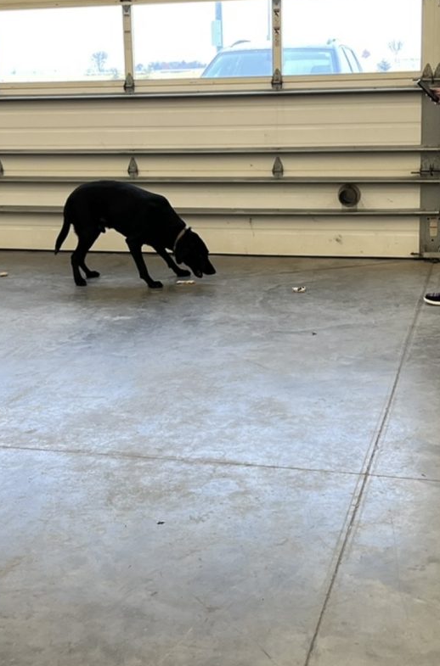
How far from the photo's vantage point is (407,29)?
22.4 ft

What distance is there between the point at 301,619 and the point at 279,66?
5632 millimetres

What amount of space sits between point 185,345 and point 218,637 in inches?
109

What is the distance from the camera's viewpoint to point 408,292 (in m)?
6.10

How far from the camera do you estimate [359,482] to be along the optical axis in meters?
3.17

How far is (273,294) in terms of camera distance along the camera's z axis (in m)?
6.14

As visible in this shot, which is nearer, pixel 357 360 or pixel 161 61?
pixel 357 360

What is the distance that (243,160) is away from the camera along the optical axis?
292 inches

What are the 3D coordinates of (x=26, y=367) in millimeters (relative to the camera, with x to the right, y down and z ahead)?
(-1016, 182, 4645)

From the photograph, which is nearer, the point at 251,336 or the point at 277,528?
the point at 277,528

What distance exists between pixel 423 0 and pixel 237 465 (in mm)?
4815

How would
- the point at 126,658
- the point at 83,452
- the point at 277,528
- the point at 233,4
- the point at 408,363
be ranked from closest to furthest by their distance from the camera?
the point at 126,658, the point at 277,528, the point at 83,452, the point at 408,363, the point at 233,4

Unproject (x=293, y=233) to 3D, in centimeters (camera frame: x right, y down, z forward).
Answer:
(62, -84, 743)

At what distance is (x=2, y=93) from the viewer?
7.96 m

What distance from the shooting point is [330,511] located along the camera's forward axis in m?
2.97

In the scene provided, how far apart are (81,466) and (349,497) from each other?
3.37 ft

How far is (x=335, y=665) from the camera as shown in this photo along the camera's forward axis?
2.17 m

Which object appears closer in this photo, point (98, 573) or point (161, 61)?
point (98, 573)

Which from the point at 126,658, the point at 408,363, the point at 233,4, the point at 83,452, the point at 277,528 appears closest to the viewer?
the point at 126,658

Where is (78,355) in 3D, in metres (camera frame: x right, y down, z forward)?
(-0.77, 0.12, 4.82)

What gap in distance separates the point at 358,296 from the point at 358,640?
155 inches

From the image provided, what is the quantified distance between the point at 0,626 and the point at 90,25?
6.29 metres

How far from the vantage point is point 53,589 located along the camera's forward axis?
2554mm
